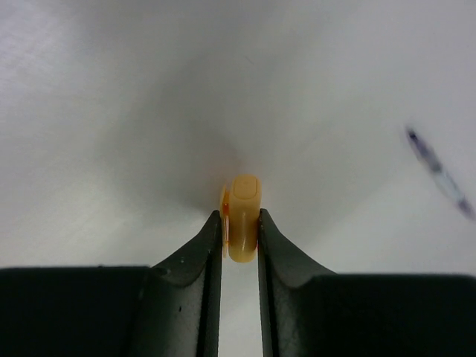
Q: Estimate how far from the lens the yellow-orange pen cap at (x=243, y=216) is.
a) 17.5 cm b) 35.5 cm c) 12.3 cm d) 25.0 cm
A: c) 12.3 cm
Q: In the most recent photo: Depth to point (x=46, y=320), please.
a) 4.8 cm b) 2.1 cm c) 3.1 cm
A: c) 3.1 cm
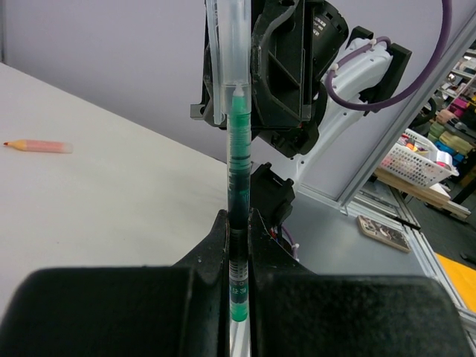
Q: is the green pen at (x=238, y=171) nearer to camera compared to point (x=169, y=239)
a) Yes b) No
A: a) Yes
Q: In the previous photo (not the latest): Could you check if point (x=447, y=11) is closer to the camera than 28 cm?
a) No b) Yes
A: b) Yes
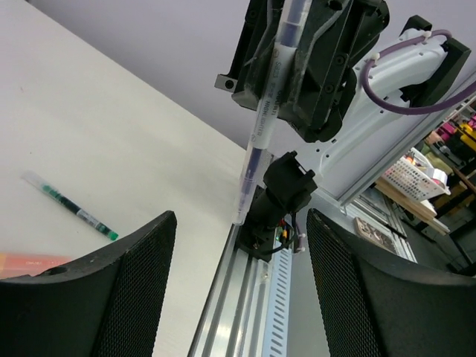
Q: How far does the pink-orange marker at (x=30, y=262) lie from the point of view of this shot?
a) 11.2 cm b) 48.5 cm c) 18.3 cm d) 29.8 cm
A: d) 29.8 cm
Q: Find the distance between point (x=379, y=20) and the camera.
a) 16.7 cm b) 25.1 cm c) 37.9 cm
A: b) 25.1 cm
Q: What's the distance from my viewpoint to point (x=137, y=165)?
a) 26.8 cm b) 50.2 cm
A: b) 50.2 cm
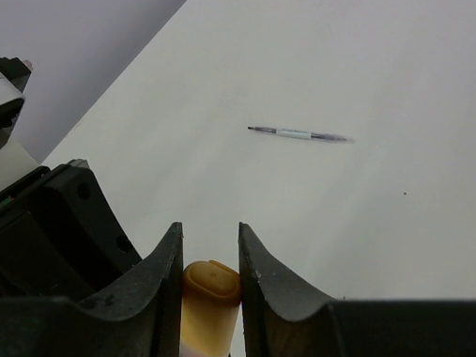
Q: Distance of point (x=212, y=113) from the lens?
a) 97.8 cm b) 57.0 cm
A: b) 57.0 cm
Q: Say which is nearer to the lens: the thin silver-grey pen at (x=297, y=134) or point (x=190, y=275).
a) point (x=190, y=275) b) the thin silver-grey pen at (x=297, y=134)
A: a) point (x=190, y=275)
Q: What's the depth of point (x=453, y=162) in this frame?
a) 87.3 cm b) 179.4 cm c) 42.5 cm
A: c) 42.5 cm
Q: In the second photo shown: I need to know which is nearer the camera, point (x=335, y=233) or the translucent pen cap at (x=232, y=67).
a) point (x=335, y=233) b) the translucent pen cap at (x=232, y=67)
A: b) the translucent pen cap at (x=232, y=67)
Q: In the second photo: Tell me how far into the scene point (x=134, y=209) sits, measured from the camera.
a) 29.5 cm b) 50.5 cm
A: b) 50.5 cm
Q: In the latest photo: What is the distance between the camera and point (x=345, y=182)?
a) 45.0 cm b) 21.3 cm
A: a) 45.0 cm
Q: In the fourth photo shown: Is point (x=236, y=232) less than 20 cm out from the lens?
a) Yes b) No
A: b) No
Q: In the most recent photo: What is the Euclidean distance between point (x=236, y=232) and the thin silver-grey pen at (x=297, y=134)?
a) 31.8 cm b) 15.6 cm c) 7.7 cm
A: b) 15.6 cm
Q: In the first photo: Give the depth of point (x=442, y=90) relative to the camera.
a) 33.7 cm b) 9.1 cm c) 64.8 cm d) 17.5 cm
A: d) 17.5 cm
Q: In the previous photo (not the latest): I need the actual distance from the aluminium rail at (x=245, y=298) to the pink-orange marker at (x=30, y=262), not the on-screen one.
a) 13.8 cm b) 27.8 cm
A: b) 27.8 cm
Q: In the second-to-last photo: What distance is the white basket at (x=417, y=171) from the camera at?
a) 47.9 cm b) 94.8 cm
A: b) 94.8 cm
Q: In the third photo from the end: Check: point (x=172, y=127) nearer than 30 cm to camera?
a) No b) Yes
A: a) No
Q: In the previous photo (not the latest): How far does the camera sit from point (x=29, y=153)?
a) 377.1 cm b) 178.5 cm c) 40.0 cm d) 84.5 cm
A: c) 40.0 cm
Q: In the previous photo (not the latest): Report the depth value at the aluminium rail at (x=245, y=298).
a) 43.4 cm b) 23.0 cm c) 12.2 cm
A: a) 43.4 cm
